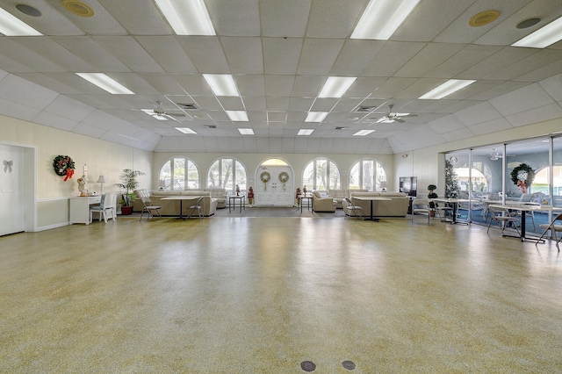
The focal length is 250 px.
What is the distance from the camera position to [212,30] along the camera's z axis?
3.41 meters

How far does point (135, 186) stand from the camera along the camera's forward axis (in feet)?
34.0

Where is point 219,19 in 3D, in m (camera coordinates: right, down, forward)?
(-0.80, -2.15, 3.17)

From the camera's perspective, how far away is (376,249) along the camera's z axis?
4.78m

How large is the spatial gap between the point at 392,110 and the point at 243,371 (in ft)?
24.4

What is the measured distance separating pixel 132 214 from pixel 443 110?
11.3 m

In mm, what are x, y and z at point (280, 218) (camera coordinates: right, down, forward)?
(-16, 1117, 8844)

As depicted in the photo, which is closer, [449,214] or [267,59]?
[267,59]

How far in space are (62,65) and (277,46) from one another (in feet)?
13.0

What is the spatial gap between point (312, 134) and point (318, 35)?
771 centimetres

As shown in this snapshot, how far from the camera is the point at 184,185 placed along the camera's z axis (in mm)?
12914

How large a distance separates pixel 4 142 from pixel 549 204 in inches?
500

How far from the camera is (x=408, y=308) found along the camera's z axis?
254 cm

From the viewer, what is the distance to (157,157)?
41.4 ft

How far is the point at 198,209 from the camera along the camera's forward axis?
8844 mm

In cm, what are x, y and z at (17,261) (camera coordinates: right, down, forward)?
(-424, 119, 396)

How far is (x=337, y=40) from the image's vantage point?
3633mm

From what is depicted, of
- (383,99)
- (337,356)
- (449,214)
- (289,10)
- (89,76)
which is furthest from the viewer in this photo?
(449,214)

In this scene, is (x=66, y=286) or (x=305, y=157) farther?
(x=305, y=157)

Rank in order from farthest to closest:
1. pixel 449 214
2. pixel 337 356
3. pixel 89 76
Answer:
pixel 449 214 → pixel 89 76 → pixel 337 356

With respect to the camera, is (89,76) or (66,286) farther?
(89,76)

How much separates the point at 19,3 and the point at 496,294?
21.4 feet

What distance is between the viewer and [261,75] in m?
4.86
